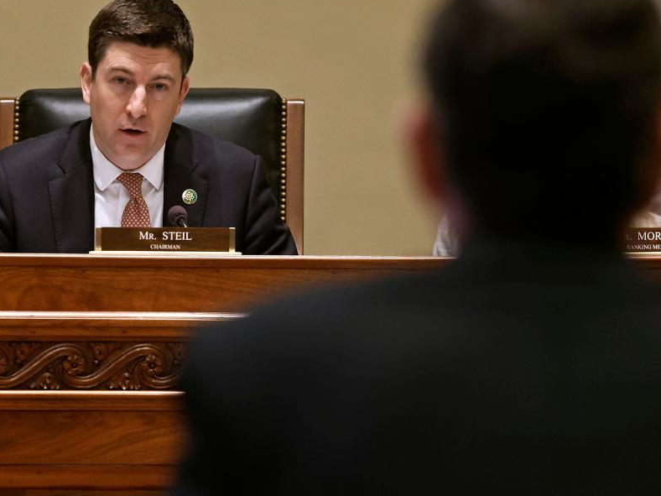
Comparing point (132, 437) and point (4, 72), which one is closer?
point (132, 437)

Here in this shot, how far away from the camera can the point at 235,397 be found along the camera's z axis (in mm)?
1721

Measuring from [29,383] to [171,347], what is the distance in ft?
0.81

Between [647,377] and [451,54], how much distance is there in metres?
0.25

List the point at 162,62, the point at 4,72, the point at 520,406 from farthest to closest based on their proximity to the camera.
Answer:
the point at 4,72
the point at 162,62
the point at 520,406

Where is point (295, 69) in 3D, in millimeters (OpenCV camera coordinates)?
(-118, -606, 9111)

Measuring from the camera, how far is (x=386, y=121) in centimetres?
917

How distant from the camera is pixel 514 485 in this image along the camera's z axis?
164 centimetres

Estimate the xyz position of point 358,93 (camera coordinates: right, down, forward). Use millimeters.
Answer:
(95, -524, 9116)

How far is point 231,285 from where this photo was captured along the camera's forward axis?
4553mm

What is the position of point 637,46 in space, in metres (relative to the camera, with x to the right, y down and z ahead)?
(0.20, -0.13, 1.72)

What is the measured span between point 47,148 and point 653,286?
5246 millimetres

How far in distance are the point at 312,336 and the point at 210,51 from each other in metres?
7.44

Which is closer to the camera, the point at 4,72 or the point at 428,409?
the point at 428,409

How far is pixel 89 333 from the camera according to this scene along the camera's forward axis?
175 inches

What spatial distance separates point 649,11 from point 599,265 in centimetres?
17

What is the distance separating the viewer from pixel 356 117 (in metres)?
9.12

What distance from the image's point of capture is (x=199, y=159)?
7012 millimetres

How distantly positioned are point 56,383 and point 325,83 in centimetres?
479

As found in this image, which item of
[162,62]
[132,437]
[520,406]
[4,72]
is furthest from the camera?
[4,72]

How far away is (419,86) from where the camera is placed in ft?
6.00

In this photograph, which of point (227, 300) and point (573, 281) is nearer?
point (573, 281)

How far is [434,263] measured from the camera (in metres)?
4.47
